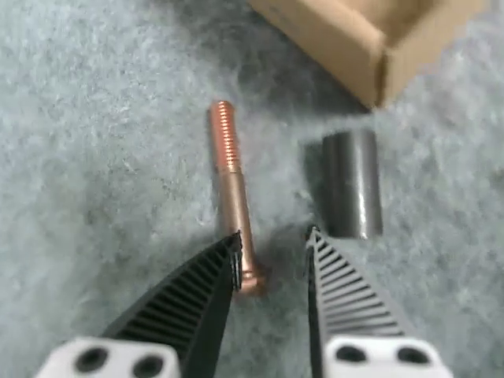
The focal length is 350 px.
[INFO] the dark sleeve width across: 0.9 inches
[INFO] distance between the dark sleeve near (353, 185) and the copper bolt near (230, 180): 1.8 inches
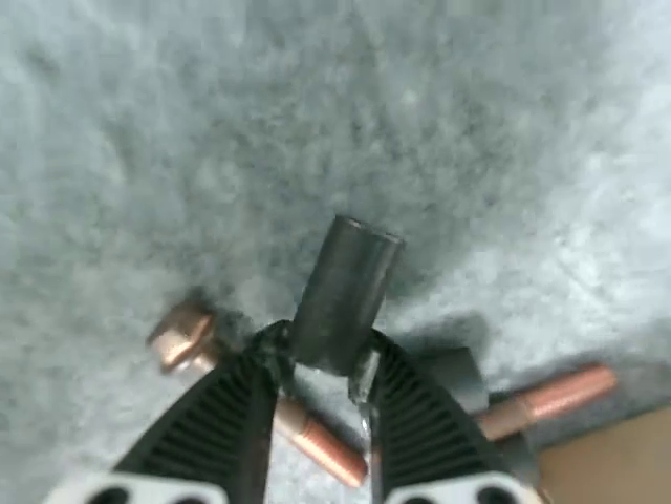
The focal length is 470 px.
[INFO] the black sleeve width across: 0.7 inches
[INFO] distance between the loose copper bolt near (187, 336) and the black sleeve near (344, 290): 1.6 inches
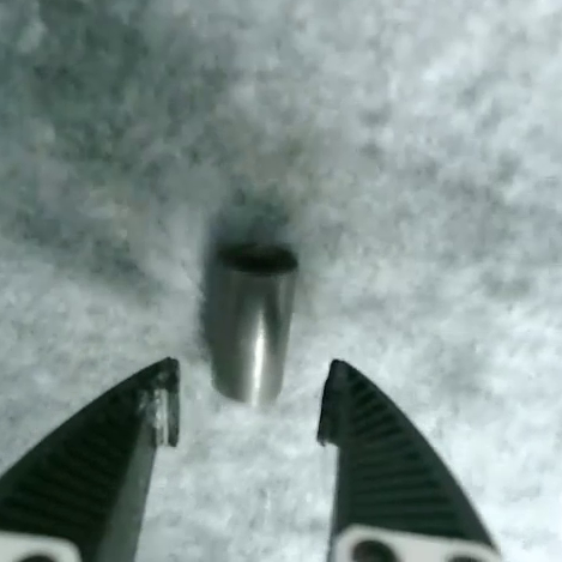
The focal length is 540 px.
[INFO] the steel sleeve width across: 0.8 inches
